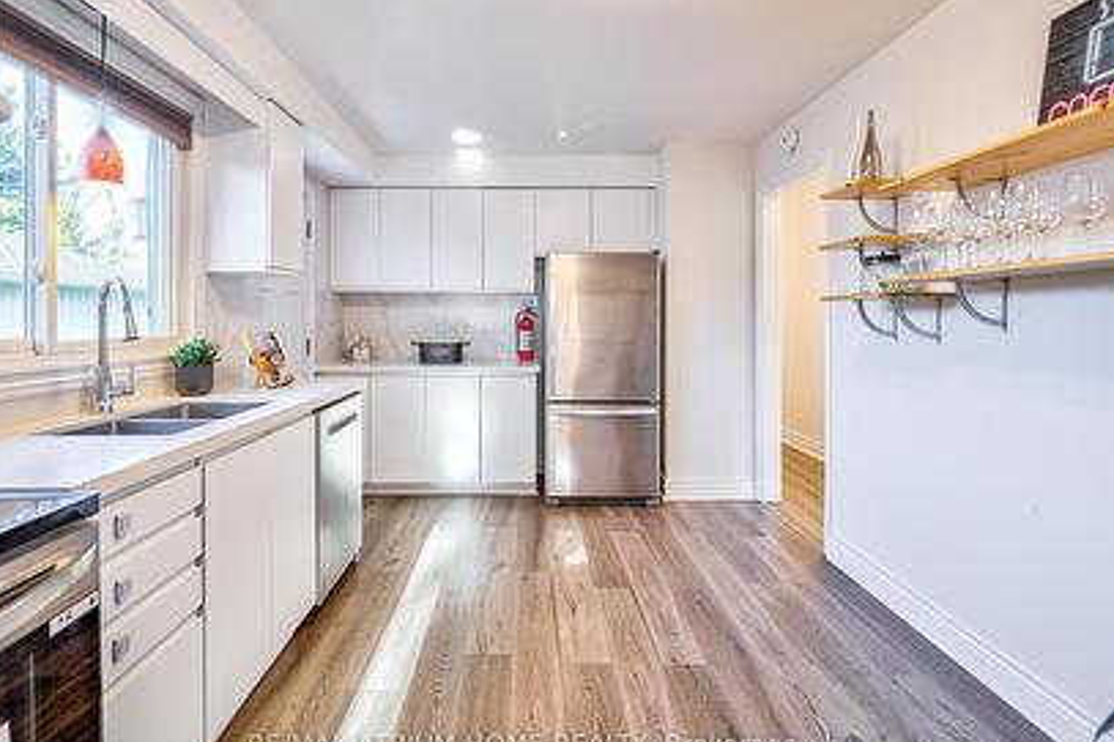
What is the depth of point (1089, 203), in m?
1.508
